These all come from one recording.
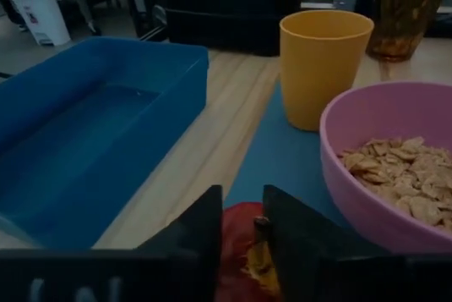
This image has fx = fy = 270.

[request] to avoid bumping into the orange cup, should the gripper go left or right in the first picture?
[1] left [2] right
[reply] [1] left
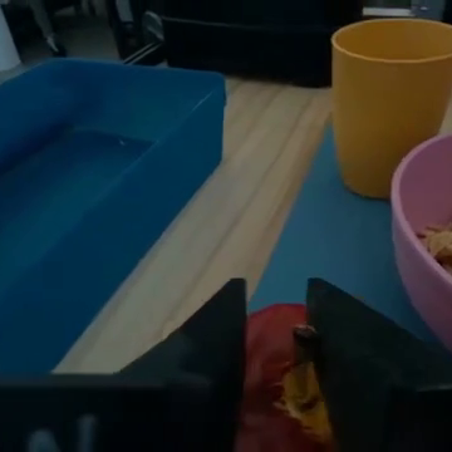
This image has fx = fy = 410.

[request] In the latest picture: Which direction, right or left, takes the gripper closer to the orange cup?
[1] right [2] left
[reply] [1] right
